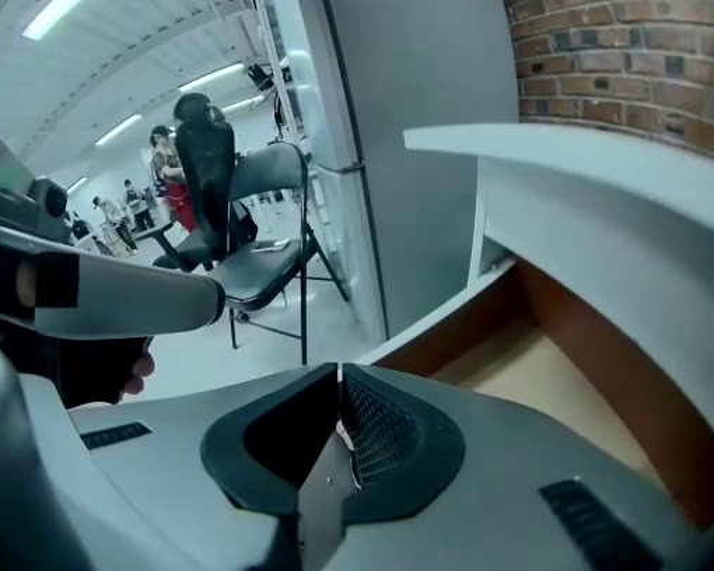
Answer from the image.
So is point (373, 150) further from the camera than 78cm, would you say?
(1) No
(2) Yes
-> 1
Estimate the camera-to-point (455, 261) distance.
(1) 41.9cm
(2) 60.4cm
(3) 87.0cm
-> 2
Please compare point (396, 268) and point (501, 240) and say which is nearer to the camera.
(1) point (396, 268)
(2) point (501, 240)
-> 2
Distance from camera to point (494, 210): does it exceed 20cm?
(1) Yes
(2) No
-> 2
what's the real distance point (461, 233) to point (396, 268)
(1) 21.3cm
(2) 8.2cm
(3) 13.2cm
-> 1
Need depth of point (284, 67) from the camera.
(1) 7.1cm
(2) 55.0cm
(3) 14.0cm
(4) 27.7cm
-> 2
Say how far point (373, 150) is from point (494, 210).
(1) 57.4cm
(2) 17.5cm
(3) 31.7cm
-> 3
